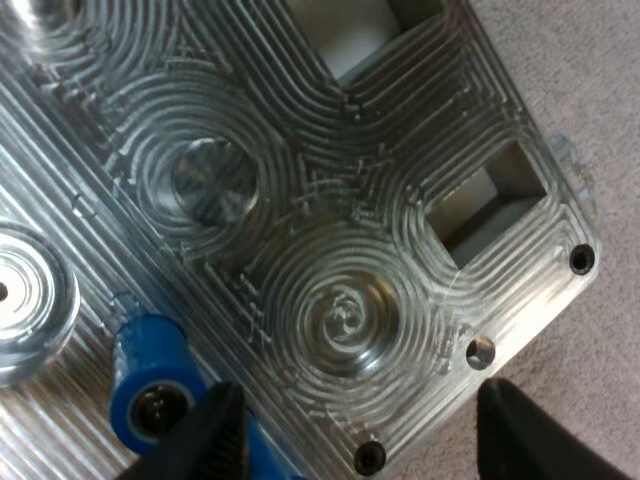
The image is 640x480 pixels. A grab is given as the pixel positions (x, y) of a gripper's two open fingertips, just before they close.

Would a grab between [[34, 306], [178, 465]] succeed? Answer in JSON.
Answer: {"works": true}

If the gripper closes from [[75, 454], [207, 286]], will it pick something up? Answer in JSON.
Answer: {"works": true}

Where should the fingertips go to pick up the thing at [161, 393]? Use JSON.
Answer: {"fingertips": [[85, 312], [195, 407]]}

